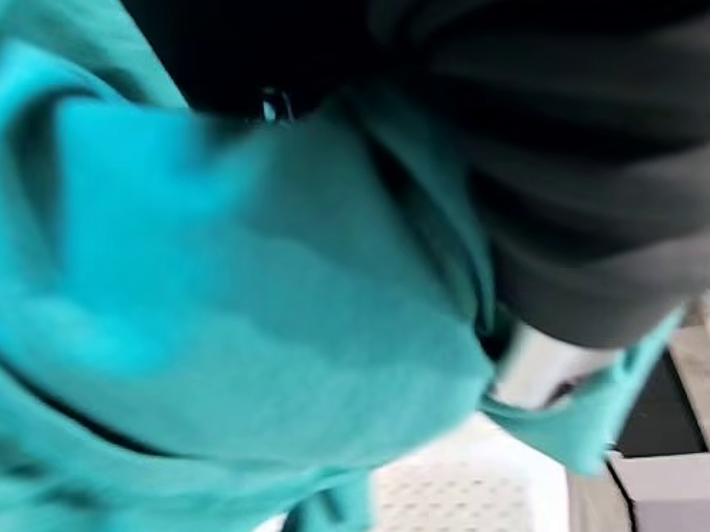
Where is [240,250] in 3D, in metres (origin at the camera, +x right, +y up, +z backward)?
(-0.021, 0.003, -0.079)

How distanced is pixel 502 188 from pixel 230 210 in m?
0.049

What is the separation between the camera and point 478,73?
0.064 meters

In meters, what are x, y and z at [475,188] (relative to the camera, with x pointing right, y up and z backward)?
(0.021, 0.014, -0.076)

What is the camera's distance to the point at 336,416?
0.316 feet

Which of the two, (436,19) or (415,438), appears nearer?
(436,19)

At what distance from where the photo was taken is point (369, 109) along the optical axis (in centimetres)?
7.5

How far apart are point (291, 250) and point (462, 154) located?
34mm

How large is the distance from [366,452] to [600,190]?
0.074 metres

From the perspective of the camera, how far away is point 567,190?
7.2 centimetres

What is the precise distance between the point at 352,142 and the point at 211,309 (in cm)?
4.1

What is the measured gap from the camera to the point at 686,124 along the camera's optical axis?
0.063 meters

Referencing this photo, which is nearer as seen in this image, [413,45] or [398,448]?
[413,45]

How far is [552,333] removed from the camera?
0.097 metres

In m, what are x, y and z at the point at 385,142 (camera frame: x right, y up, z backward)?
(0.005, 0.021, -0.075)

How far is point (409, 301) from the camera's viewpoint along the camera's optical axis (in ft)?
0.276

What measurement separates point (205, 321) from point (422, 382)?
0.048m

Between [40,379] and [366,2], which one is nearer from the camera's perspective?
[366,2]

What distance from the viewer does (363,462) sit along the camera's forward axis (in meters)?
0.105

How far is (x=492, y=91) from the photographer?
0.222 feet

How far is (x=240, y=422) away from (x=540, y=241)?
72mm
